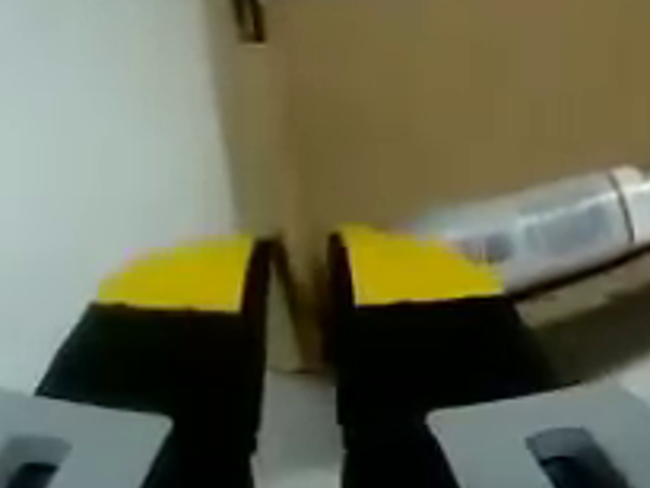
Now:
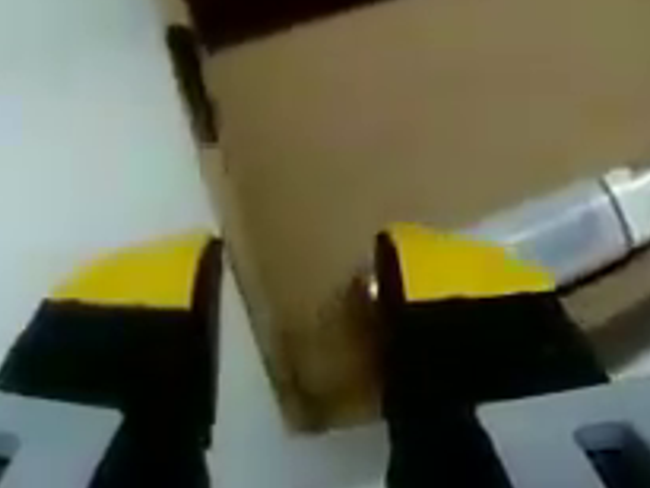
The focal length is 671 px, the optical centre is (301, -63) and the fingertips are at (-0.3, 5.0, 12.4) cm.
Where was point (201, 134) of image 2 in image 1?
[244, 43]
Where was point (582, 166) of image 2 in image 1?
[596, 160]
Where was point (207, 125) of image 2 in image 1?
[255, 31]
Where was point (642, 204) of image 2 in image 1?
[646, 207]
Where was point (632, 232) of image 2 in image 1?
[635, 232]
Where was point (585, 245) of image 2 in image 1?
[591, 236]
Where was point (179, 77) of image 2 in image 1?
out of view
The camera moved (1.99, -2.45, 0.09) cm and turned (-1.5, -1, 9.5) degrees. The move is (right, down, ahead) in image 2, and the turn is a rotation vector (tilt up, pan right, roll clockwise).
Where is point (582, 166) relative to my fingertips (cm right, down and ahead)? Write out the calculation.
Match in image 1: (596, 160)
Lens distortion: noticeable, but triangulation still works here
With the camera's turn undone = (596, 160) rotated by (1.5, 1, -9.5) degrees = (639, 90)
Disparity in y = 90 - 166 = -76 px
Pixels from centre = 90 - (-63) = 153 px
Depth = (focal length · move down - pixels from centre · move ahead) / disparity = (671 · (-2.45) - 153 · 0.09) / (-76) = (-1643.95 - 13.77) / (-76) = -1657.72 / (-76) = 21.8 cm
Right of the camera ≈ 10.1 cm
Down from the camera ≈ 8.3 cm
From the fingertips = (right, down, depth) - fingertips = (10.1, 8.3, 21.8) - (-0.3, 5.0, 12.4) = (10.4, 3.3, 9.4) cm
Between the fingers? no
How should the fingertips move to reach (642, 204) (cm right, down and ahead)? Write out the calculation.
Match in image 1: (646, 207)
Lens distortion: too large to triangulate
Depth ≈ 17.6 cm
Right of the camera ≈ 10.5 cm
Down from the camera ≈ 8.2 cm
From the fingertips = (right, down, depth) - fingertips = (10.5, 8.2, 17.6) - (-0.3, 5.0, 12.4) = (10.8, 3.2, 5.2) cm
Between the fingers? no
